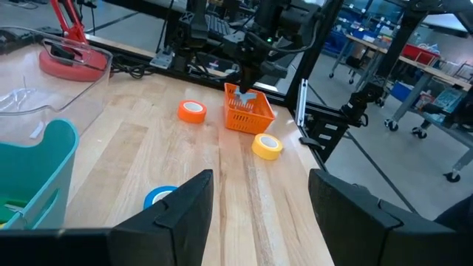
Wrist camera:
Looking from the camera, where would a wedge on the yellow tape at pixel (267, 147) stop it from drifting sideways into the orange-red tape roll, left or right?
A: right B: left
B
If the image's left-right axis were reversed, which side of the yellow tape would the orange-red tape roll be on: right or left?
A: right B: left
A
